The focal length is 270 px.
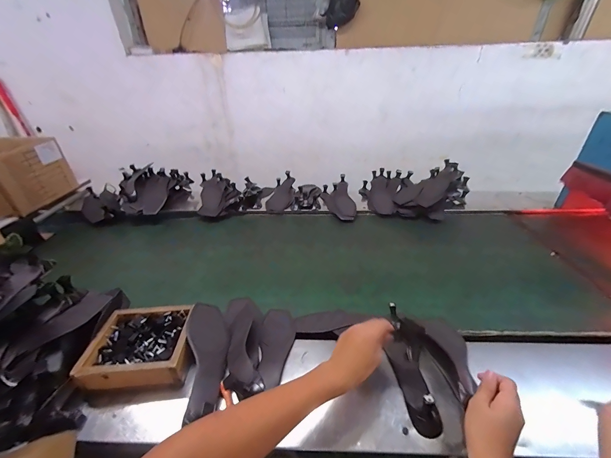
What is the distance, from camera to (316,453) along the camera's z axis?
1.372 ft

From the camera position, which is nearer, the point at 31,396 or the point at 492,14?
the point at 31,396

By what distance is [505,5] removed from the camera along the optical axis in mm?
1574

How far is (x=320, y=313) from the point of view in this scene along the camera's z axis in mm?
666

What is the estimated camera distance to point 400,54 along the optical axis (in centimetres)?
160.3

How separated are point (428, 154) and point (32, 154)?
2.045 metres

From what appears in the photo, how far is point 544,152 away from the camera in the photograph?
1.782 metres

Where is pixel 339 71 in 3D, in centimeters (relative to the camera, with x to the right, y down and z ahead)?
(20.5, -95.4, 164.0)

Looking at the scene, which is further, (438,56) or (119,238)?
(438,56)

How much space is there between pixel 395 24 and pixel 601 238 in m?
1.632

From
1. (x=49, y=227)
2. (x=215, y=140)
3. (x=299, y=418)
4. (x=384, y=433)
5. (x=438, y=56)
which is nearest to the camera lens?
(x=299, y=418)

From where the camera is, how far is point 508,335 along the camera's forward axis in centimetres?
60.2

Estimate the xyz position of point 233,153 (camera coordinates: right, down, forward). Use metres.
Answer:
(-0.489, -0.514, 1.856)

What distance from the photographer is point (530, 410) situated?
48.9cm

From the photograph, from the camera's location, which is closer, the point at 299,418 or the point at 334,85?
the point at 299,418

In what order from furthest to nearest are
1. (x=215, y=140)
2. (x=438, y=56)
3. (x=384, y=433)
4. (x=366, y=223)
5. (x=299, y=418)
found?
(x=215, y=140)
(x=438, y=56)
(x=366, y=223)
(x=384, y=433)
(x=299, y=418)

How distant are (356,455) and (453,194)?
3.019 feet

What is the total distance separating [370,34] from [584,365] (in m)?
1.985

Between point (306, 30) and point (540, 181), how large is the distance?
1835 mm

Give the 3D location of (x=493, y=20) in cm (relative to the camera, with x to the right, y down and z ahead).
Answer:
(113.1, -125.5, 163.6)

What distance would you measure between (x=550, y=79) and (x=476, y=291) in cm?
167.7

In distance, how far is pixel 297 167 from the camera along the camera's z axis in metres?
1.949

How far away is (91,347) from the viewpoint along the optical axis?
50.7cm
